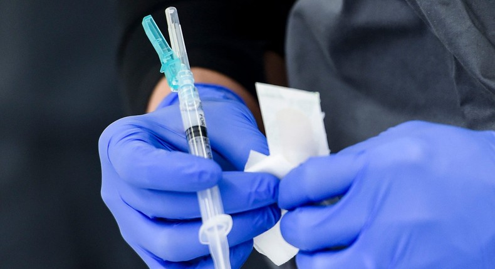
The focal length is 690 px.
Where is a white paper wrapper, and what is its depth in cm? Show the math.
Location: (286, 149)
Edge pixels: (273, 261), (293, 89)
Span in the image = √((293 - 273)² + (261 - 89)²) = 173 px
Real span ≈ 8.8 cm
Distance from the camera = focal length · real span / span in the image = 690 · 8.8 / 173 = 35.1 cm
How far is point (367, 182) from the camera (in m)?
0.34
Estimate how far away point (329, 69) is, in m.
0.47
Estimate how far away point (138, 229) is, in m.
0.37
